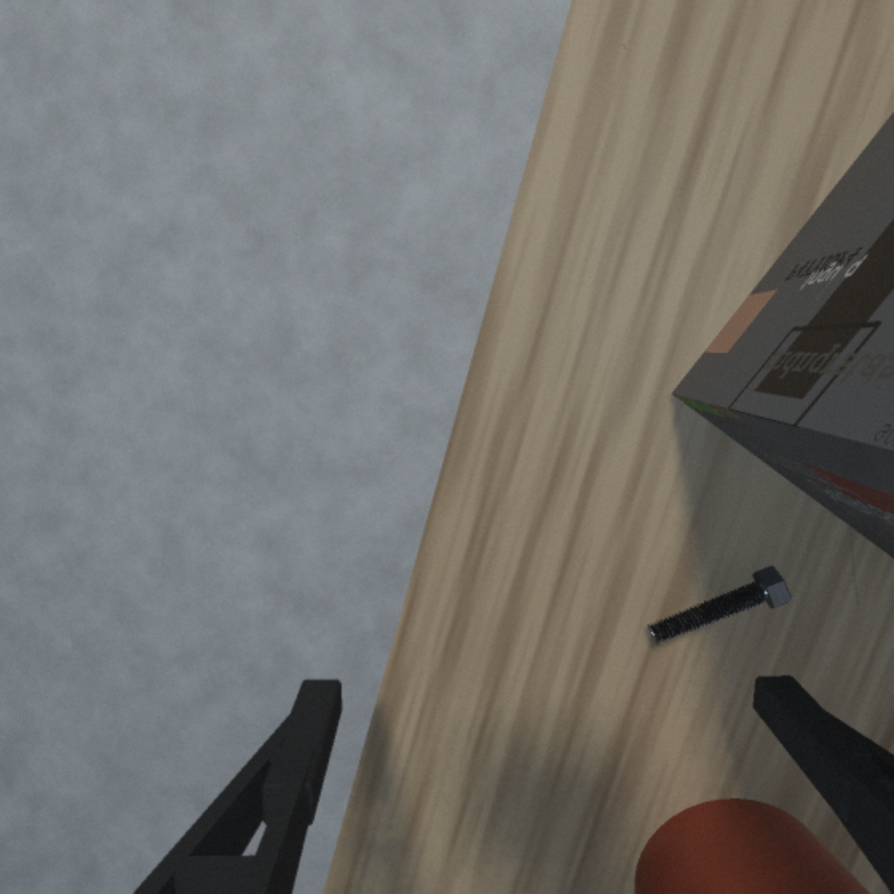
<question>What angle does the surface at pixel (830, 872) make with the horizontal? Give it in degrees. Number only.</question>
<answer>81</answer>
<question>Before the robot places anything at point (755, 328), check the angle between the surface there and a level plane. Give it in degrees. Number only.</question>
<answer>90</answer>
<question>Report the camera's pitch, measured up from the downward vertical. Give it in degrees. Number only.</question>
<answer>9</answer>
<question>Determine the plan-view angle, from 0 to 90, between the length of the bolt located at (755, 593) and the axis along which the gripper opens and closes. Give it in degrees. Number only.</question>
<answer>25</answer>
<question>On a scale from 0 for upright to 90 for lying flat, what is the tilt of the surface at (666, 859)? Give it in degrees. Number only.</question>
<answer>9</answer>
